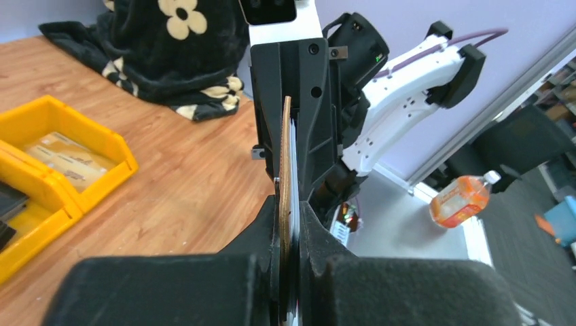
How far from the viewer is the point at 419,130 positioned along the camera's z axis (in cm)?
84.6

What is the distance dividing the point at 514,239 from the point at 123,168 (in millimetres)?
3304

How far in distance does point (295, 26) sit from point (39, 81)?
0.635 metres

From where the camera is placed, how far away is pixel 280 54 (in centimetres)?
21.4

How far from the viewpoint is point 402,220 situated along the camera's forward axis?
811mm

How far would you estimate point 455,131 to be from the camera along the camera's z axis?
814mm

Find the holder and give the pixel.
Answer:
(286, 149)

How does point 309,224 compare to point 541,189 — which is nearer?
point 309,224

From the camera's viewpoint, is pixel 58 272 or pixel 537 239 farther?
pixel 537 239

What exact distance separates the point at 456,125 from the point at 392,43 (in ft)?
0.940

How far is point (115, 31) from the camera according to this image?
649 mm

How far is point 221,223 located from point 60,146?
30.5cm

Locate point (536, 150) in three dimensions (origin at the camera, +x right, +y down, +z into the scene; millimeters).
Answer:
(1751, -112, 2081)

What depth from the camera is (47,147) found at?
487 millimetres

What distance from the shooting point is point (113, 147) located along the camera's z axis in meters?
0.496

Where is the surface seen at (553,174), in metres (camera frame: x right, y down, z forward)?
(3.729, 0.117, 4.142)

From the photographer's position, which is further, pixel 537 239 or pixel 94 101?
pixel 537 239

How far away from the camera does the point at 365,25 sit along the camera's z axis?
278mm
